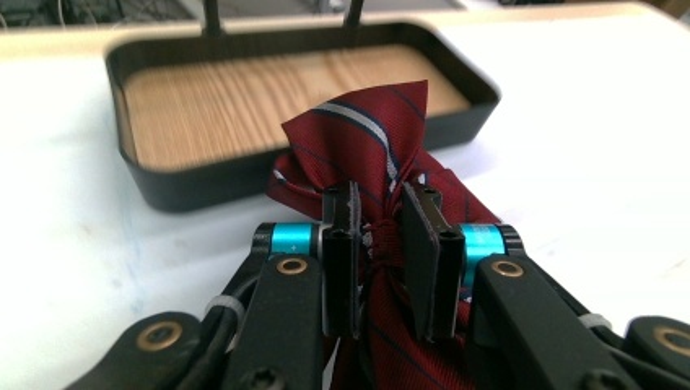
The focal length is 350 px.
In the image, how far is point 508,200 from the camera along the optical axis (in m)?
0.199

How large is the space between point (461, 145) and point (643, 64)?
0.279 m

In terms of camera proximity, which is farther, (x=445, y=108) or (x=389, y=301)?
(x=445, y=108)

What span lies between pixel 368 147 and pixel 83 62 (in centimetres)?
20.5

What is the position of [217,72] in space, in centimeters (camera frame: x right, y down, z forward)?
(-7.6, -7.3, 20.8)

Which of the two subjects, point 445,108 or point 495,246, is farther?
point 445,108

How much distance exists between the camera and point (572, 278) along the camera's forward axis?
0.173 metres

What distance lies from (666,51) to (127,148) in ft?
1.706

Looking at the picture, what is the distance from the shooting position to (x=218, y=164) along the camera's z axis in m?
0.141

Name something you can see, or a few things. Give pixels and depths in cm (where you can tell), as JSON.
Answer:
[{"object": "tie", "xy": [366, 137]}, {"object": "tray", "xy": [202, 186], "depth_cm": 14.8}]

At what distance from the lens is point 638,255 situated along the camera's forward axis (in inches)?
7.49

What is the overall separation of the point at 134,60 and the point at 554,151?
0.260m

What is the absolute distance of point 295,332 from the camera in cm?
5.3

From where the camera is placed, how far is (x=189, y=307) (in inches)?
5.26

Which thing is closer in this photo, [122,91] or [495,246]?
[495,246]

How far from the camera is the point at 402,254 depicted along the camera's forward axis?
0.325 feet

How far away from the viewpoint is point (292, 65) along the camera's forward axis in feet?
0.740

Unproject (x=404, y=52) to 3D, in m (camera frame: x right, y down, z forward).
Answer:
(0.043, -0.104, 0.256)
